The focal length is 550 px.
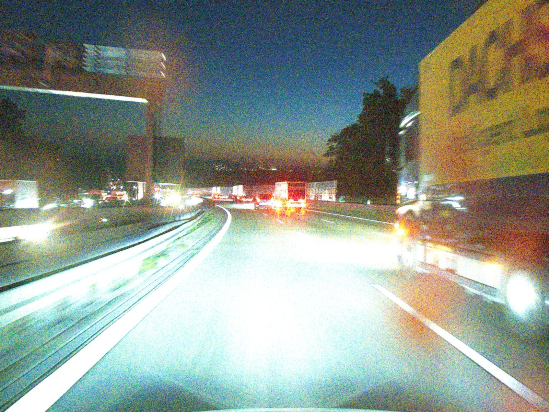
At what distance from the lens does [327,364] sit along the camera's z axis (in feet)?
17.3

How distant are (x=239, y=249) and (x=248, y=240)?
4.29 m

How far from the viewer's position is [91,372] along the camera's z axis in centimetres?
505

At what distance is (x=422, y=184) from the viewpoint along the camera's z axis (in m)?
10.2

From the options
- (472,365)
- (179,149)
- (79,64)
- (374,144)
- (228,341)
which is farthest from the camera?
(374,144)

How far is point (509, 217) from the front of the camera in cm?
656

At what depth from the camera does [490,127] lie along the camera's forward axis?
23.0 feet

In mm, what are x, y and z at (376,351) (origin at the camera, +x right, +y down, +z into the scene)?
(1063, 1443, 5772)

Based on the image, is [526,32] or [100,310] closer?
[526,32]

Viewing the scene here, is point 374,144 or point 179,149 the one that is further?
point 374,144

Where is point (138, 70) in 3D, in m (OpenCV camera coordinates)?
(-5.10, -4.85, 20.76)

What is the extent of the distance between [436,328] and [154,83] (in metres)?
16.6

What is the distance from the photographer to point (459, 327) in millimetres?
6888

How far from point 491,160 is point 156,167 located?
17.1m

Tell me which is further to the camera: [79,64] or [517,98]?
[79,64]

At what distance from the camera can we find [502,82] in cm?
673

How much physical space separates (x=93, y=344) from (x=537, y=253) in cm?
509

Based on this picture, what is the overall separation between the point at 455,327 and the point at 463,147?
8.58 feet

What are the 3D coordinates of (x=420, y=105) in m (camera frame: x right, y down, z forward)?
(2.75, -1.81, 10.47)

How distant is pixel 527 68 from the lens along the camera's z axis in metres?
6.10

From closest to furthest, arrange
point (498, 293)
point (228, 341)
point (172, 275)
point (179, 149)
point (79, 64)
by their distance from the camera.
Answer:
point (228, 341), point (498, 293), point (172, 275), point (79, 64), point (179, 149)

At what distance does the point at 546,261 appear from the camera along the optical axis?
19.5 ft

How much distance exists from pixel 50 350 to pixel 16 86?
17858 mm
